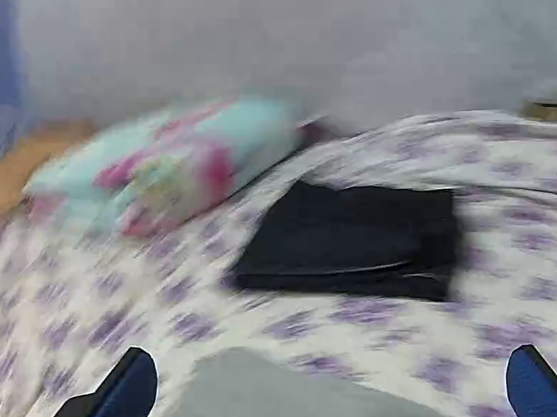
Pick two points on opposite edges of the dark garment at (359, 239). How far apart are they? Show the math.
Real size: about 25.2 cm
Edges: (255, 233), (459, 246)
Size in pixels = sqrt((459 - 255)^2 + (246 - 233)^2) = 204 px
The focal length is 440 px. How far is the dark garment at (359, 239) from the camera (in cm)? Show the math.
Depth = focal length * real size / size in pixels = 440 * 25.2 / 204 = 54.4 cm
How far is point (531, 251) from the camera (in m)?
0.502
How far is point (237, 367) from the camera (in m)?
0.283
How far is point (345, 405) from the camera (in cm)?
23.5
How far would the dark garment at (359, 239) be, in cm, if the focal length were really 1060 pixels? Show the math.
Depth = focal length * real size / size in pixels = 1060 * 25.2 / 204 = 130.9 cm
